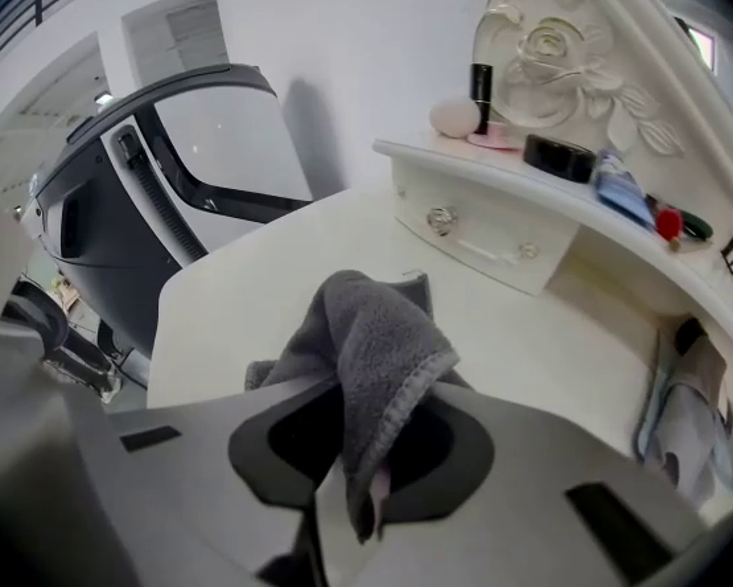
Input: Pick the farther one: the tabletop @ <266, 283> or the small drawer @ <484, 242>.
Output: The tabletop.
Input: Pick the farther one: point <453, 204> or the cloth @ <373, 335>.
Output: Point <453, 204>.
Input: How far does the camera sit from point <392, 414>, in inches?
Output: 2.6 in.
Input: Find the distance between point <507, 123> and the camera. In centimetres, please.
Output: 13.6 cm.
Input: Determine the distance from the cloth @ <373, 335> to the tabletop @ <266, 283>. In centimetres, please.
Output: 15.0 cm.
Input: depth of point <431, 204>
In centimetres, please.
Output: 15.6 cm.
